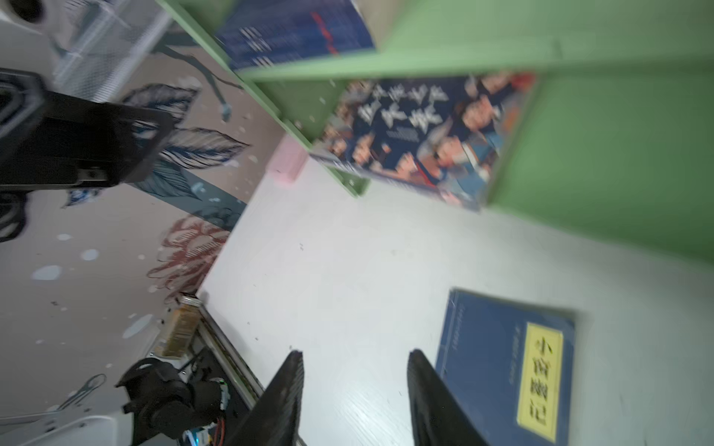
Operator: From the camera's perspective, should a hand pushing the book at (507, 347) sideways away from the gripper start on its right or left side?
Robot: Left
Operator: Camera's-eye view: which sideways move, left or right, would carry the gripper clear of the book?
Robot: Left
